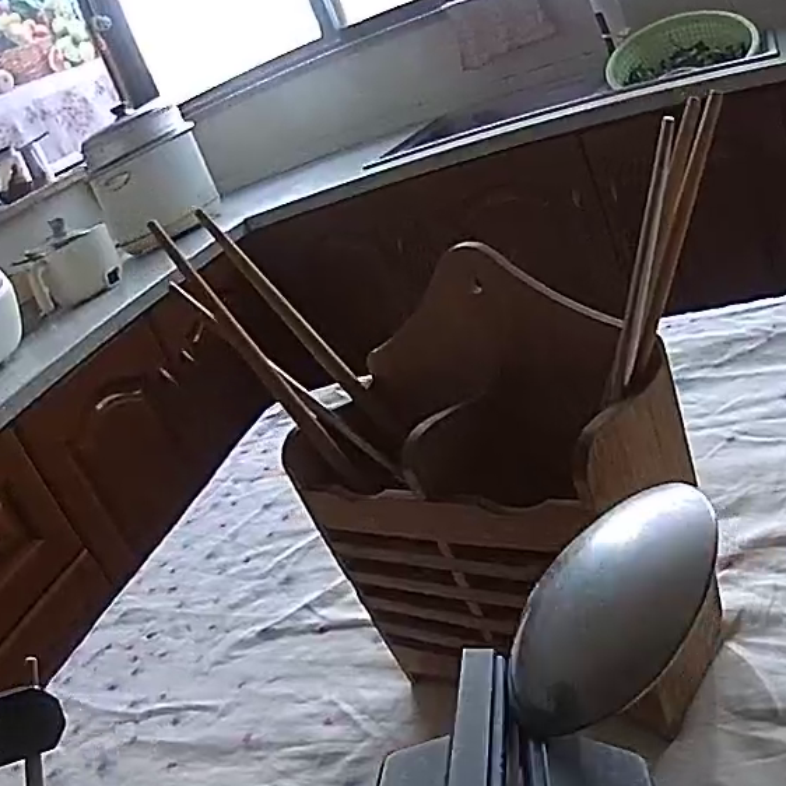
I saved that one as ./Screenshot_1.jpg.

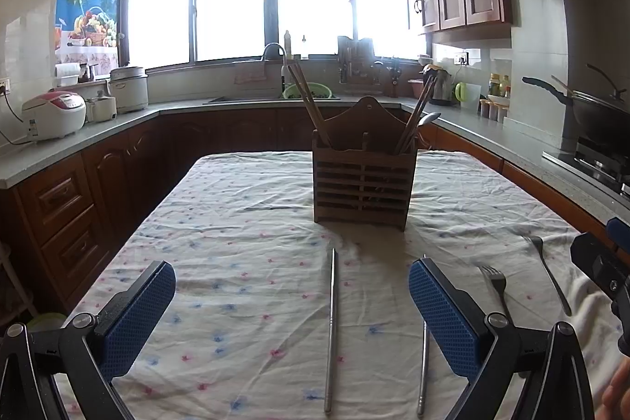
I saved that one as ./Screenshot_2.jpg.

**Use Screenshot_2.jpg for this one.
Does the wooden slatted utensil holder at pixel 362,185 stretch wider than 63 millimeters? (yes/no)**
Yes.

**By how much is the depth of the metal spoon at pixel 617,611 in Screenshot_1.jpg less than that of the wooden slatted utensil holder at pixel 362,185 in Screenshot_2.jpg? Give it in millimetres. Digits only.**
286

